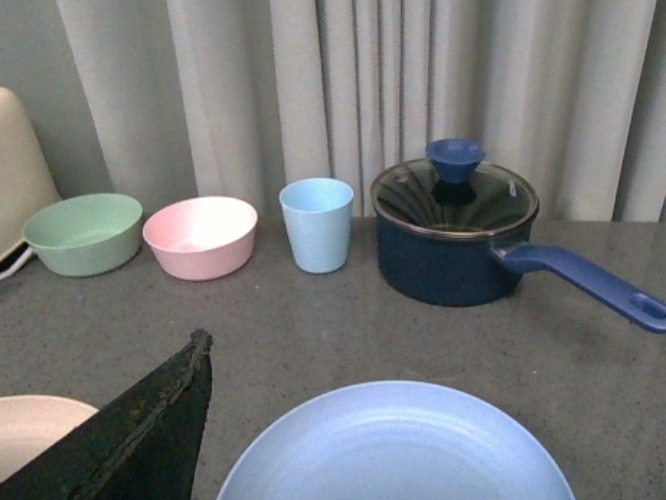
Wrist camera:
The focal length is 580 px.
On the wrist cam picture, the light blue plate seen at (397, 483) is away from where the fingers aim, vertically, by twenty-seven centimetres down.
